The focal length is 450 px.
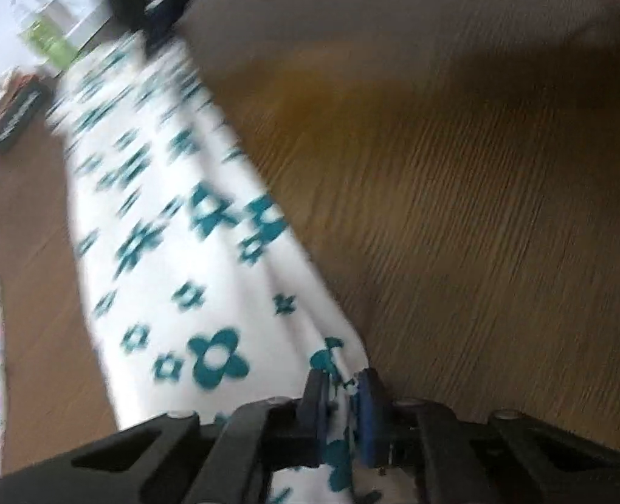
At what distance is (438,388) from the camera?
0.510 ft

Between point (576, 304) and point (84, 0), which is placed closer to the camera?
point (576, 304)

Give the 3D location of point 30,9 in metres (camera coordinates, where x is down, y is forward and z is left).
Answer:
(-0.333, 0.465, 0.386)

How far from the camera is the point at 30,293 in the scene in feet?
0.964

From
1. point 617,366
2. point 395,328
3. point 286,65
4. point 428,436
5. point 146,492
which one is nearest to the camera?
point 146,492

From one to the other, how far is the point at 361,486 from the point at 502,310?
0.083 meters

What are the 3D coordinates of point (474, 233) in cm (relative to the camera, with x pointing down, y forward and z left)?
(-0.8, 17.8, -6.7)

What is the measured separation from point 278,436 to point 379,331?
8.5 centimetres

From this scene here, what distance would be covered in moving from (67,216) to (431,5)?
304 millimetres

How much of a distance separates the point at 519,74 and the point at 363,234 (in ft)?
0.402

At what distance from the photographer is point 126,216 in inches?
10.28

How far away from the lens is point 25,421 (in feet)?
0.777

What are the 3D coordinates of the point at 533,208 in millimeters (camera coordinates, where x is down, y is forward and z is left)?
(-19, 172, -93)

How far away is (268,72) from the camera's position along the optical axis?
0.291 meters

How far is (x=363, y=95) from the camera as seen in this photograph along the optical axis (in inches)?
9.54

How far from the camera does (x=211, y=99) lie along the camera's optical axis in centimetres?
30.2

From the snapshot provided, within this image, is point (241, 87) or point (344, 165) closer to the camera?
point (344, 165)

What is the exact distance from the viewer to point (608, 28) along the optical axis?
0.657ft

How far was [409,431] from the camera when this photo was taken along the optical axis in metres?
0.100

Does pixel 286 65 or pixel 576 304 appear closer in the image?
pixel 576 304

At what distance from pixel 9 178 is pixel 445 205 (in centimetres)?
45.9

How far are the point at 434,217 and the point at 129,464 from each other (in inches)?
6.06

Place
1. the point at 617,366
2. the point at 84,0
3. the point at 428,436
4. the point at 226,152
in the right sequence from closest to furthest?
the point at 428,436
the point at 617,366
the point at 226,152
the point at 84,0
